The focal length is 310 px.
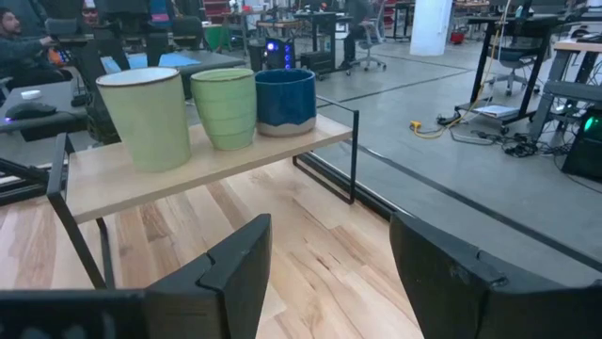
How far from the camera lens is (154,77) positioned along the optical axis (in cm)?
36.8

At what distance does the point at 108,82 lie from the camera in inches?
14.02

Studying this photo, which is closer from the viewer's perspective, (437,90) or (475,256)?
(475,256)

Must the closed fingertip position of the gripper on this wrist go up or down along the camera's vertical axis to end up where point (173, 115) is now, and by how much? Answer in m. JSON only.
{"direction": "up", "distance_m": 0.087}

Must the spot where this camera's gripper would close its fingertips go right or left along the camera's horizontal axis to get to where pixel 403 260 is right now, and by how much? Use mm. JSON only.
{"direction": "right", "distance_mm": 21}

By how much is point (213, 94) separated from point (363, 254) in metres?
0.314

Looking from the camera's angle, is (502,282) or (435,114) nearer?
(502,282)

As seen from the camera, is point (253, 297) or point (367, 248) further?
point (367, 248)

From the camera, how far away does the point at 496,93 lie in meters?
3.484

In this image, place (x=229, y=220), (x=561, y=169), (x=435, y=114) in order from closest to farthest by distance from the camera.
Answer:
(x=229, y=220) < (x=561, y=169) < (x=435, y=114)

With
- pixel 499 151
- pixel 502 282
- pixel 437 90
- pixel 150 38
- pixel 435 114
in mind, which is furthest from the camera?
pixel 437 90

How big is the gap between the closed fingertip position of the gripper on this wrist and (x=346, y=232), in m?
0.412

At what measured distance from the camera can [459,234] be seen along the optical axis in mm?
1738

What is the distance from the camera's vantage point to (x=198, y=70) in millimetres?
1061

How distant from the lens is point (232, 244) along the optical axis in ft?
0.261

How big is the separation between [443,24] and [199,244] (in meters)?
6.087

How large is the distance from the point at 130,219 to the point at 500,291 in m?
0.613

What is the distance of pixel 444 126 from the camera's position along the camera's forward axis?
308.3 centimetres

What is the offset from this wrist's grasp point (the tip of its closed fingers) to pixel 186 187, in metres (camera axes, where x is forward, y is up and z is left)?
(0.272, -0.002, 0.154)

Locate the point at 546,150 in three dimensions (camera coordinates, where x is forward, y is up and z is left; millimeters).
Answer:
(2545, 177, -2052)

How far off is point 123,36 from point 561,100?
10.835 ft

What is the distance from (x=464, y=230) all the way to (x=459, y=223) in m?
0.059

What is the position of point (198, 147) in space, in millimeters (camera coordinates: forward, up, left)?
(461, 36, 156)

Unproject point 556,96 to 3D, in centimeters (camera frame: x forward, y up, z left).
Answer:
(236.3, 58.3, -198.6)

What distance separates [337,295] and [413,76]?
494.1 cm

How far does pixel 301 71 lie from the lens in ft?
1.670

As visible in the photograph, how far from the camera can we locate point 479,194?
206.0cm
